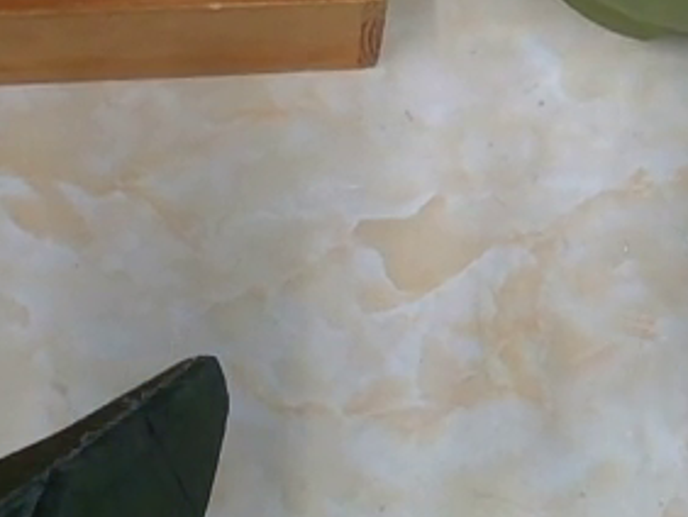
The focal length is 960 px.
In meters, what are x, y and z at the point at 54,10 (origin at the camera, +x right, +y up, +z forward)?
(-0.076, 0.066, 0.269)

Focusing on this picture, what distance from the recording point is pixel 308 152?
31.3 centimetres

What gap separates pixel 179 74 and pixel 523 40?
4.51 inches

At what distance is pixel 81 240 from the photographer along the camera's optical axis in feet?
1.003

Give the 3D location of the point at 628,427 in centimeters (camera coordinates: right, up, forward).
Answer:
(9.1, -5.5, 29.6)

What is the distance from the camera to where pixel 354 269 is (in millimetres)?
305

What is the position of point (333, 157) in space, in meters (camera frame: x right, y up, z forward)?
(-0.003, 0.033, 0.313)

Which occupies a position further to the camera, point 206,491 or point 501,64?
point 501,64

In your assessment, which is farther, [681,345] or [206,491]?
[681,345]

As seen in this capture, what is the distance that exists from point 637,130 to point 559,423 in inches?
4.09

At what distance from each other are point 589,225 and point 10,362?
183 mm

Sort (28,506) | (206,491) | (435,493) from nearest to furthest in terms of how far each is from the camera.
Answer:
(28,506) < (206,491) < (435,493)

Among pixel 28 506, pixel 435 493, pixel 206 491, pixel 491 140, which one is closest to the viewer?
pixel 28 506

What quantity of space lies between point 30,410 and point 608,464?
0.175m

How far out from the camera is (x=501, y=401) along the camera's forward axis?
0.297 m

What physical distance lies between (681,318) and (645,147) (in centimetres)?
6.0

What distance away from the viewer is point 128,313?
0.989ft

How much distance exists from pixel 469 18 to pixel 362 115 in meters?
0.052

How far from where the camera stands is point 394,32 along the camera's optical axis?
323 mm

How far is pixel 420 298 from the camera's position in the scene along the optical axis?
0.997 ft

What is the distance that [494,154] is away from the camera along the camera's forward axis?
314 mm

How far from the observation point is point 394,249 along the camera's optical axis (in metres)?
0.307
